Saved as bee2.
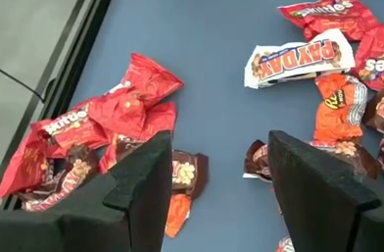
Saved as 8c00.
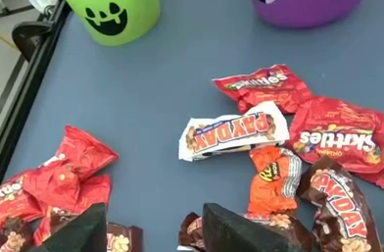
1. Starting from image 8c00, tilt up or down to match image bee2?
down
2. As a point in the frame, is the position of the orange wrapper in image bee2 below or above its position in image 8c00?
above
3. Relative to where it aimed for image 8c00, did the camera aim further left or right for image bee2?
left
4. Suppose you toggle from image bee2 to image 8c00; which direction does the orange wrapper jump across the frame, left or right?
left
